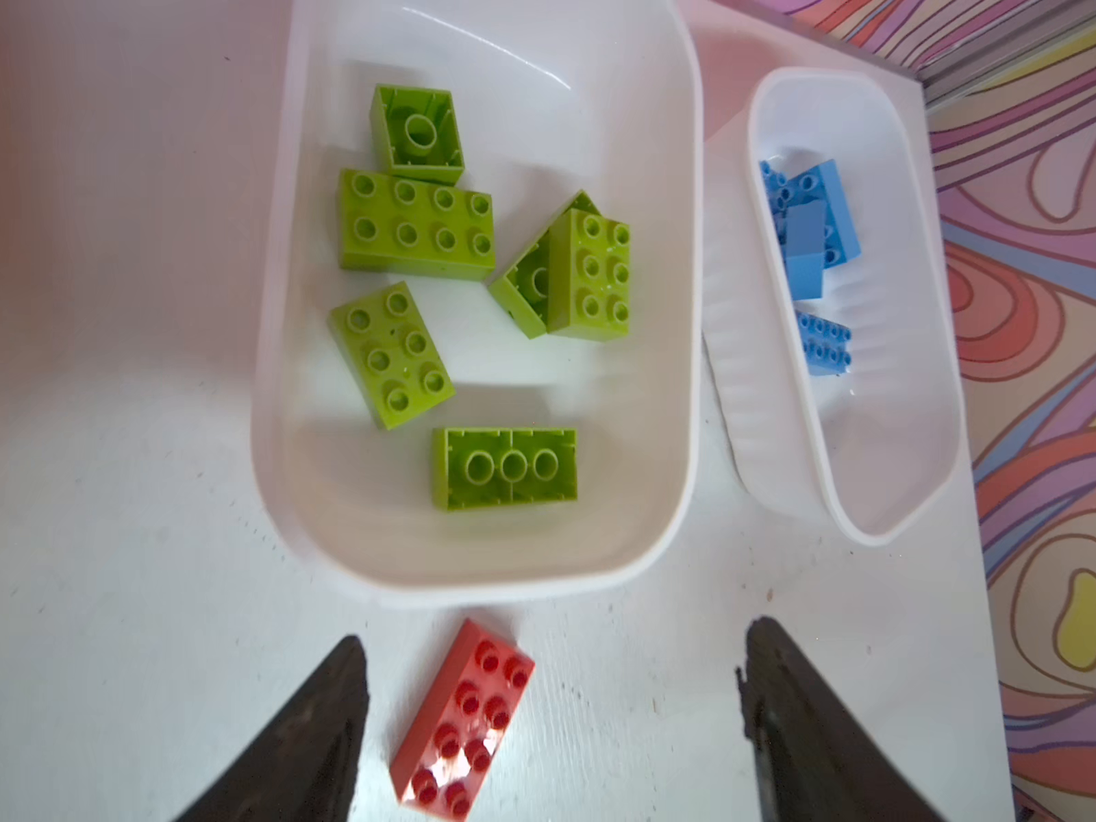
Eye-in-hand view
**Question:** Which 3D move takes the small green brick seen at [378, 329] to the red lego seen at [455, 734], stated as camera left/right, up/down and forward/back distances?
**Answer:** right: 1.2 in, down: 5.9 in and forward: 0.2 in

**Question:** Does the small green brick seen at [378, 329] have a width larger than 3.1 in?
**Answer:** no

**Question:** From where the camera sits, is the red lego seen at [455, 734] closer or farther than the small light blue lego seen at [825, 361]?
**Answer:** closer

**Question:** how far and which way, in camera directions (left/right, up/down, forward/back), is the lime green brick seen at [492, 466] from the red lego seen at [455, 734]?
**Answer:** right: 0.6 in, up: 3.9 in and forward: 0.4 in

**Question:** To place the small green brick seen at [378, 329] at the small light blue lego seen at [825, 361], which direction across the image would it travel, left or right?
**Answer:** right

